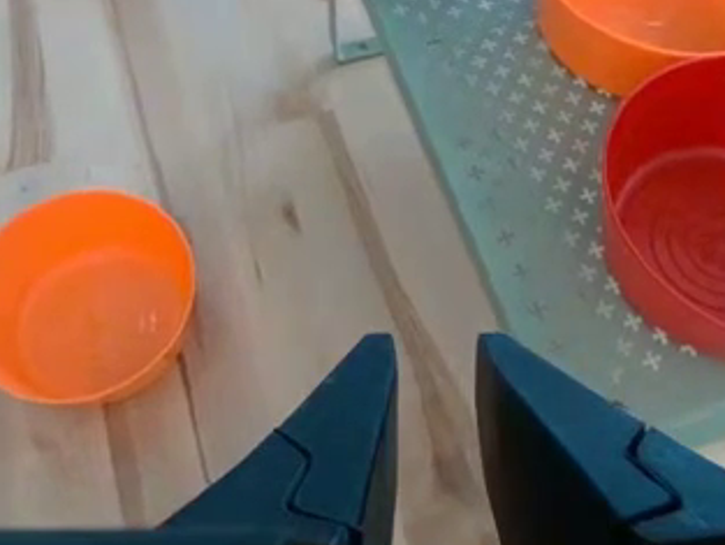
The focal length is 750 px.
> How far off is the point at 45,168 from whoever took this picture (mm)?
That's 480 mm.
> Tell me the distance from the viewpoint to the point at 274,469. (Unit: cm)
I'd estimate 6.8 cm.
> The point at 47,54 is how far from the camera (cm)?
Its depth is about 52.2 cm.
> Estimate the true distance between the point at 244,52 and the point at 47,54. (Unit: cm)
I get 13.7 cm.
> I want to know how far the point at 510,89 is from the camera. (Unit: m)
That's 0.335 m.
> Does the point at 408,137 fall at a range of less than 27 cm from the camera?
no
